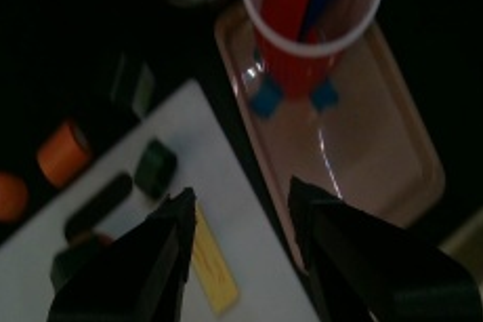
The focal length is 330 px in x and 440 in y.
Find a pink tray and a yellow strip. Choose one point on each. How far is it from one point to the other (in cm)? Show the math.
Pink tray: pixel (372, 150), depth ≈ 31.2 cm
Yellow strip: pixel (219, 287), depth ≈ 29.8 cm
Difference in the image plane ≈ 17.2 cm
Depth difference = 31.2 - 29.8 = 1.4 cm
Distance = √(difference in the image plane² + depth difference²) = √(17.2² + 1.4²) = 17.3 cm
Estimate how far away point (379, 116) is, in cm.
31.6
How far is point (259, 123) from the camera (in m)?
0.33
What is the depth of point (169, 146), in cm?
34.0
